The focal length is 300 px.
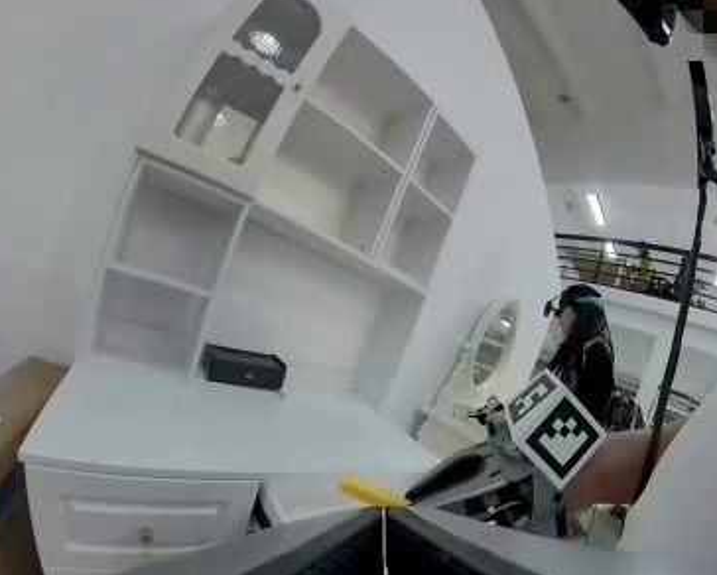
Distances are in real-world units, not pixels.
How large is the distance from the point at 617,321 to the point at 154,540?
4798 mm

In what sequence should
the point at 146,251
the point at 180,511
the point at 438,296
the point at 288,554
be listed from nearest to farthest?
the point at 288,554 < the point at 180,511 < the point at 146,251 < the point at 438,296

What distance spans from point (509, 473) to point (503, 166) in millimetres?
1778

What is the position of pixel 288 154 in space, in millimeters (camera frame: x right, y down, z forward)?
(-224, -431, 959)

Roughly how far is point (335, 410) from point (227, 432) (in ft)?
1.423

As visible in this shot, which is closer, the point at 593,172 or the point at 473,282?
the point at 473,282

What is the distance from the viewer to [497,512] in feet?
0.659

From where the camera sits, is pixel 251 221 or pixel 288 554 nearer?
pixel 288 554

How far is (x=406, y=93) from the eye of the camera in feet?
3.190

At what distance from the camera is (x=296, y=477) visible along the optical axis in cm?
47.1

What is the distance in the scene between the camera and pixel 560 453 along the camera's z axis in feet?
0.583

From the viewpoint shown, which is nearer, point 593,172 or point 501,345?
point 501,345

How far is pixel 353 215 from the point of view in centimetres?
107.4

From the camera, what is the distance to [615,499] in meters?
0.176

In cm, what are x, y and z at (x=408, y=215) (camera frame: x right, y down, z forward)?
(20.0, -29.7, 122.5)

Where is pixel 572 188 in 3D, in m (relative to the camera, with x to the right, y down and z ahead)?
(3.368, -1.787, 4.209)

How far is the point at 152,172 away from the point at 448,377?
156.2 cm

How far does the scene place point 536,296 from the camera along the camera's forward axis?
2084 mm

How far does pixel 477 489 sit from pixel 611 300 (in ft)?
14.260

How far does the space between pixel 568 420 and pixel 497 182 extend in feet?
5.475

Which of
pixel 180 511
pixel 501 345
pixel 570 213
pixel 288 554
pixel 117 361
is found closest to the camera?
pixel 288 554

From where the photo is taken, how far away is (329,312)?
1.106m

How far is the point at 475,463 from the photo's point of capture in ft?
0.825
